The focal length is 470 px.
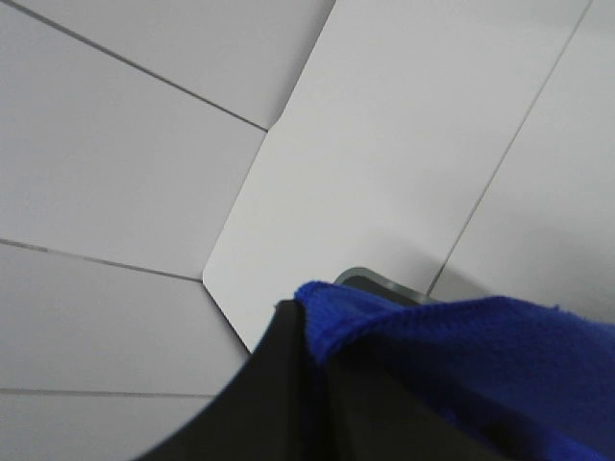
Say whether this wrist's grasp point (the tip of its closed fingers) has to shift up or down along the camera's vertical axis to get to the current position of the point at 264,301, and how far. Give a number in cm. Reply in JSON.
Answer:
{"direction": "down", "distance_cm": 8.4}

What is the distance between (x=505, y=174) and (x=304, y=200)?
26.2 cm

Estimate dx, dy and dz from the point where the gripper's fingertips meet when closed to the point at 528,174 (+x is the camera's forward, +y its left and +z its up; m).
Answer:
(0.249, -0.173, 0.059)

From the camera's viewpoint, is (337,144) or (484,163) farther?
(337,144)

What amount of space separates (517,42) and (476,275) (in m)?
0.203

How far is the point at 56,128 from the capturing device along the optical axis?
54.2 centimetres

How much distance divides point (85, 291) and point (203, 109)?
0.273 meters

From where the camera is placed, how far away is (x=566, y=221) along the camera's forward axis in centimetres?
33.9

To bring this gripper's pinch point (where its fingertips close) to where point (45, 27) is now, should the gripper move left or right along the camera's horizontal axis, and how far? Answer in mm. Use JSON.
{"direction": "left", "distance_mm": 268}

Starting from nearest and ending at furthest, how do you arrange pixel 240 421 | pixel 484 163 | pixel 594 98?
1. pixel 240 421
2. pixel 594 98
3. pixel 484 163

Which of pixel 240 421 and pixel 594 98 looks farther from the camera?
pixel 594 98

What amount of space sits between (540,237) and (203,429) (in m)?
0.339

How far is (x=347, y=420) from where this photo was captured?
0.068 meters

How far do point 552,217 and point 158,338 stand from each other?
45.9 cm

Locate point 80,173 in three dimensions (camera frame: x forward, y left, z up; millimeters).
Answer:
(579, 273, 44)

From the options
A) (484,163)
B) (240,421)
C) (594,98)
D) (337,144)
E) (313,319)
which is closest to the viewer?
(240,421)

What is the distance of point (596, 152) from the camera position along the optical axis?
1.099 feet

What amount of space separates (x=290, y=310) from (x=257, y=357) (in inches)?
0.85

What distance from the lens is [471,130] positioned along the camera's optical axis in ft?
1.384

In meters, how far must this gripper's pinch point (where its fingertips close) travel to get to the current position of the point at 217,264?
0.614

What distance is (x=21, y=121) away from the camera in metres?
0.521

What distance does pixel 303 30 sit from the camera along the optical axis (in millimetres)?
647

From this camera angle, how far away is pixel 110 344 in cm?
53.9

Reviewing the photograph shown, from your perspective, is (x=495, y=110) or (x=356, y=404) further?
(x=495, y=110)

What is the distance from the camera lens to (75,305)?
56.3 cm

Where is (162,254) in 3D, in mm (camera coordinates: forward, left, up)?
(688, 207, -64)

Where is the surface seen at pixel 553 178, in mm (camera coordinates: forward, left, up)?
(354, -183, 23)
